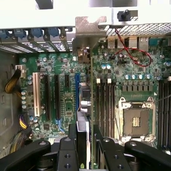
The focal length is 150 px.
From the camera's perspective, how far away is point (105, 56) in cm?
29.8

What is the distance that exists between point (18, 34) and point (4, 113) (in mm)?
141

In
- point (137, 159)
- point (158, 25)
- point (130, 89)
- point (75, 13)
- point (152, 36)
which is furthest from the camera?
point (130, 89)

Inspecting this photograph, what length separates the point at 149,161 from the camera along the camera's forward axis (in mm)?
93

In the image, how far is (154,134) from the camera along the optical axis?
317mm

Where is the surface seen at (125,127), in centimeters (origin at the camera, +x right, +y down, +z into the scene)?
(8.0, 8.5, 31.0)

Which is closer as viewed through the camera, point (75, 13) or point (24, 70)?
point (75, 13)

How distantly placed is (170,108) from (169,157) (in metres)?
0.247

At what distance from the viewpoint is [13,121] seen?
271 mm

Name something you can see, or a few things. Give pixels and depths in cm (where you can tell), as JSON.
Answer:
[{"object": "bare CPU socket", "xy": [137, 119], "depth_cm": 31.1}, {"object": "gpu", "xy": [84, 102]}]

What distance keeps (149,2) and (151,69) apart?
13.8 cm

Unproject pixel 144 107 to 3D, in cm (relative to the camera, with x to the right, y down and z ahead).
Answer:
(11.6, 4.5, 30.9)

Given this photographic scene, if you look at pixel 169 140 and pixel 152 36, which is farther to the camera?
pixel 169 140

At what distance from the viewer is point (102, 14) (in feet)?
0.472

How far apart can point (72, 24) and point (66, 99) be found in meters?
0.182

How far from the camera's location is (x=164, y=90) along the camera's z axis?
0.308m

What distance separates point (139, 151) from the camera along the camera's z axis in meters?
0.097

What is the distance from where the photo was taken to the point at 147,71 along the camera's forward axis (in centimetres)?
30.5
